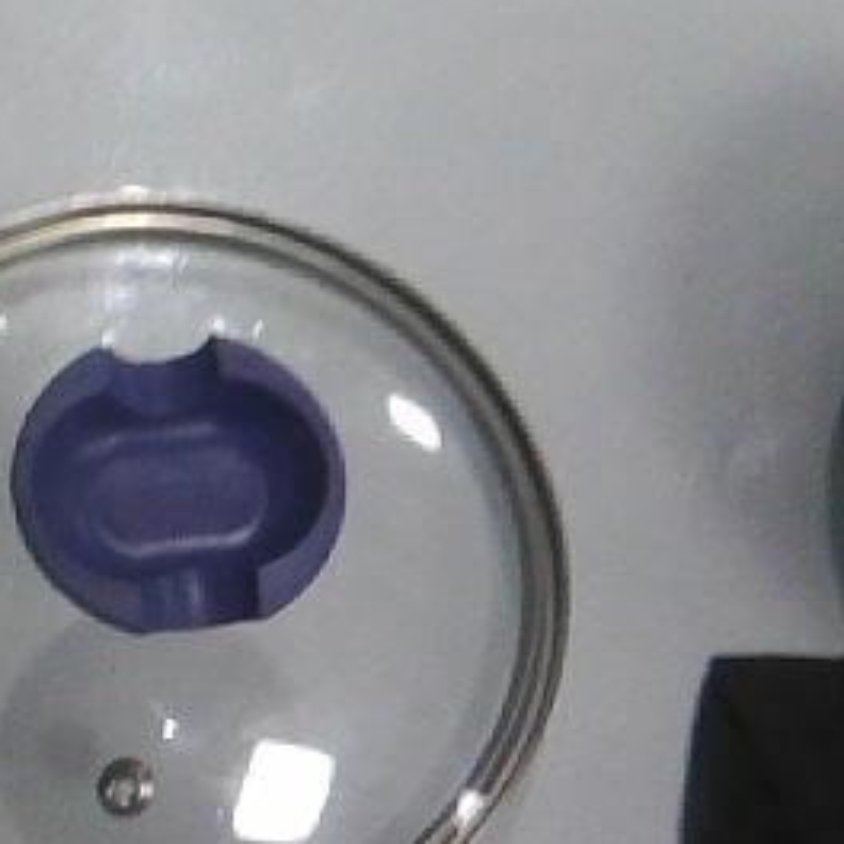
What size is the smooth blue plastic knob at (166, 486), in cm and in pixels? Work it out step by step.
Physical size ≈ 6.0 cm
Edges: (14, 500), (342, 472)
Apparent size = √((342 − 14)² + (500 − 472)²) = 329 px
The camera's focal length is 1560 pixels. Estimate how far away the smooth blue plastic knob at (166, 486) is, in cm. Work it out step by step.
Depth = focal length × physical size / apparent size = 1560 × 6.0 / 329 = 28.4 cm
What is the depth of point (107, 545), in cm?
27.9
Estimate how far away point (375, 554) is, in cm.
34.1
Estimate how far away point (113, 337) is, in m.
0.354
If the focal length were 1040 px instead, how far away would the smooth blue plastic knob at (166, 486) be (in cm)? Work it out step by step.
Depth = focal length × physical size / apparent size = 1040 × 6.0 / 329 = 19.0 cm
